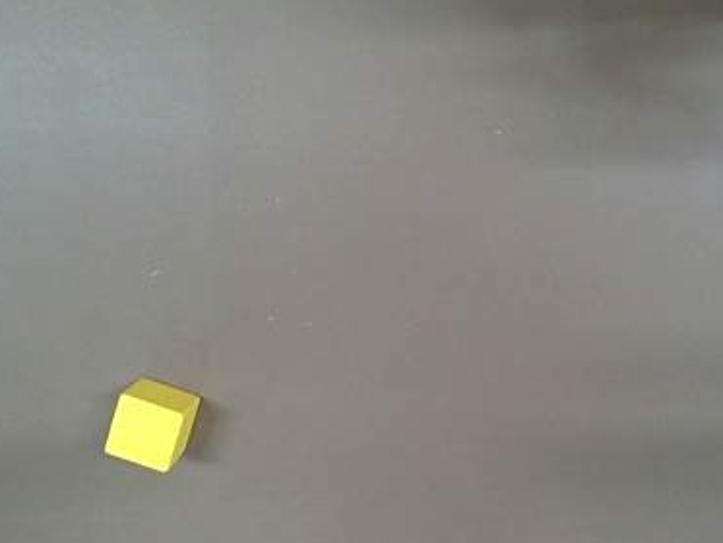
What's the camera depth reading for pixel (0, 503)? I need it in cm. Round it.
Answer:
62 centimetres.
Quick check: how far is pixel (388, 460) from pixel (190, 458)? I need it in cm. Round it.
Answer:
16 centimetres.
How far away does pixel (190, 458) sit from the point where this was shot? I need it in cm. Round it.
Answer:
61 centimetres.
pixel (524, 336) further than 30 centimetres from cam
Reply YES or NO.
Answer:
YES.
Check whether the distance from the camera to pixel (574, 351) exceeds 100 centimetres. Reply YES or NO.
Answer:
NO.
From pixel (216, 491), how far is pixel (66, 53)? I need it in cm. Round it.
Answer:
36 centimetres.
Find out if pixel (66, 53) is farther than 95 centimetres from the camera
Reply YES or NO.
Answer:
NO.
